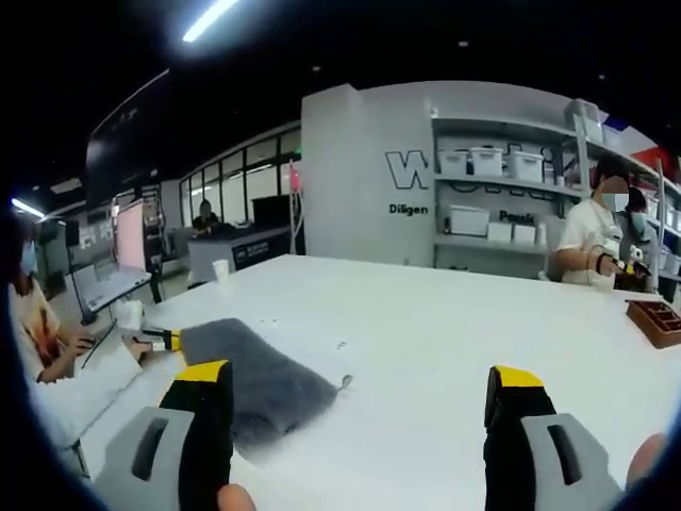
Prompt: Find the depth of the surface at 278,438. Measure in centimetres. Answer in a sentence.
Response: The camera sees the surface at 278,438 at a depth of 22.9 cm.

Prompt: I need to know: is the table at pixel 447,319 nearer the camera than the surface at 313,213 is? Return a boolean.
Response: true

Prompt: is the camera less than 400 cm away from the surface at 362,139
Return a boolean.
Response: true

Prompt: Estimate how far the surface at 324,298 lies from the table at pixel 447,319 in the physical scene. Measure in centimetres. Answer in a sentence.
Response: Measured in 3D, the distance from the table at pixel 447,319 to the surface at 324,298 is 36.8 cm.

